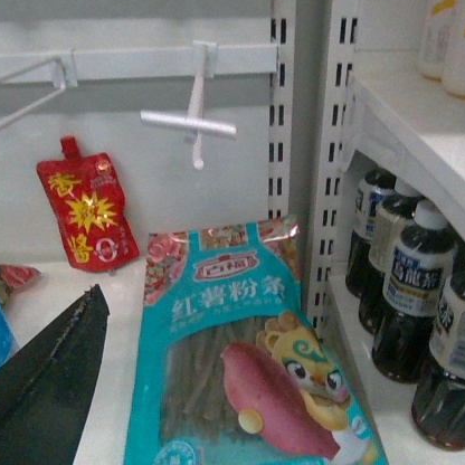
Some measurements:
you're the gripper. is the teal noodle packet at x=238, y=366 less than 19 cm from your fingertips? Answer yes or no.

No

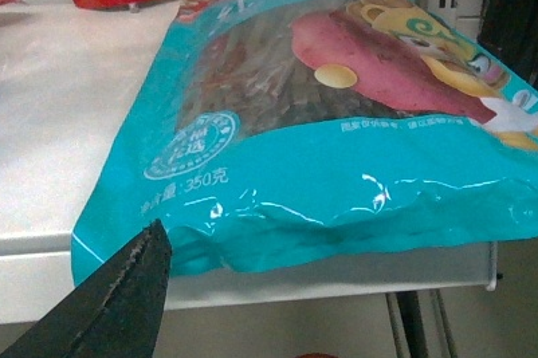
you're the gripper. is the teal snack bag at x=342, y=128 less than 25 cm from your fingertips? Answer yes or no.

Yes

